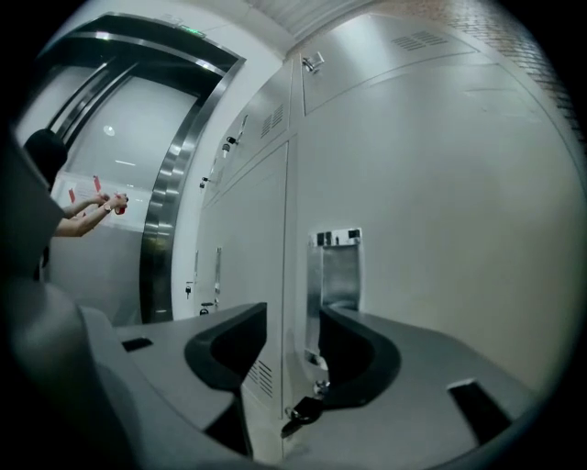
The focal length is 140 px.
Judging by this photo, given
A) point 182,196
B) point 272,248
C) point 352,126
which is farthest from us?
point 182,196

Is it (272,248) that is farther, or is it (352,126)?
(272,248)

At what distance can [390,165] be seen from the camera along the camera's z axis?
87 millimetres

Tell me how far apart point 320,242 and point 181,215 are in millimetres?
675

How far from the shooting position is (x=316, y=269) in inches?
4.72

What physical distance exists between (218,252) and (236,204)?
0.126 meters

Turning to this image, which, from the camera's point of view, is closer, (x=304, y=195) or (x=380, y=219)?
(x=380, y=219)

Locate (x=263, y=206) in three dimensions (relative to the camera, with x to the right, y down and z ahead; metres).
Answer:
(-0.043, -0.038, 0.196)

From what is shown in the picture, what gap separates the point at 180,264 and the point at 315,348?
0.644m

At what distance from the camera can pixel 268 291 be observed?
160 millimetres

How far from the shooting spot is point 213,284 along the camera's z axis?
0.310 meters

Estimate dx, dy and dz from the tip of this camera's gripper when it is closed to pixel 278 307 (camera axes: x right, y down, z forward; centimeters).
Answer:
(-1.0, 3.3, 3.9)

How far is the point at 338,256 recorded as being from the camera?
107 mm

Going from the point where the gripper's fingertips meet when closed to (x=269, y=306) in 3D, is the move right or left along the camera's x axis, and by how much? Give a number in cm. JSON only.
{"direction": "left", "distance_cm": 2.3}

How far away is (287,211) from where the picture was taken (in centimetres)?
15.8

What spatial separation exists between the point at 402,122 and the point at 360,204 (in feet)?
0.270

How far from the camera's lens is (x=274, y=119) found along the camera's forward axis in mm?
230

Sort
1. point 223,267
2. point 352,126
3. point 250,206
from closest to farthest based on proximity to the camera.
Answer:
point 352,126, point 250,206, point 223,267

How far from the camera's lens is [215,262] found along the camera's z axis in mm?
310

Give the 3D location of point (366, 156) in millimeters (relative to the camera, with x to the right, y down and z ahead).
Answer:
(62, -64, 101)

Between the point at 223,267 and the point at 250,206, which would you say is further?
the point at 223,267

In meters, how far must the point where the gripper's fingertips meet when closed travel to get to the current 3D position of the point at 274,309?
0.058

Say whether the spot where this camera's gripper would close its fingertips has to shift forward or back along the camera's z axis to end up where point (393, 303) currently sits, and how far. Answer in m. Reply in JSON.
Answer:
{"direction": "back", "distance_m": 0.032}

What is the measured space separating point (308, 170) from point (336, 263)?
10.3 cm

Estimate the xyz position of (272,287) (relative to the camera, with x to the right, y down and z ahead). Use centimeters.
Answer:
(-2.5, 6.5, 15.6)

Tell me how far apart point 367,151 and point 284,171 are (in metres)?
0.106

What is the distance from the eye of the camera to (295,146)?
0.168 meters
